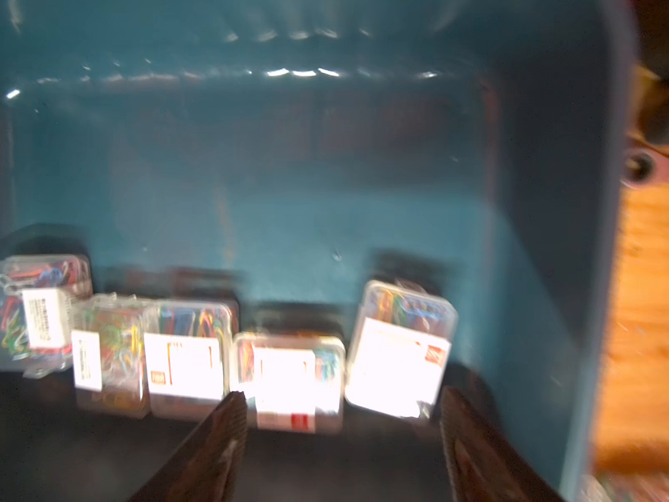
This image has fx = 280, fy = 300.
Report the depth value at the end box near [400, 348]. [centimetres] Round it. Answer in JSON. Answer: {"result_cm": 16}
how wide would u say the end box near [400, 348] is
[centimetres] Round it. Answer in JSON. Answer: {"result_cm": 6}
